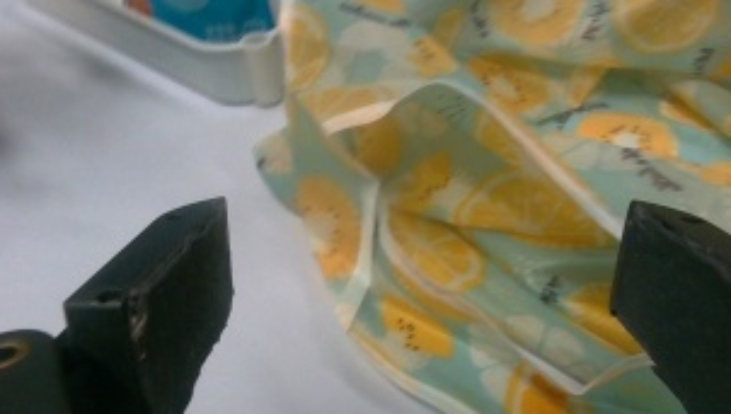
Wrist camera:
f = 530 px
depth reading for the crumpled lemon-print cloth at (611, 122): 0.258 m
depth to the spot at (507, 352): 0.167 m
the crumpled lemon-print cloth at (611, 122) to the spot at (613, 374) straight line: 0.156 m
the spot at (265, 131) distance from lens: 0.279 m
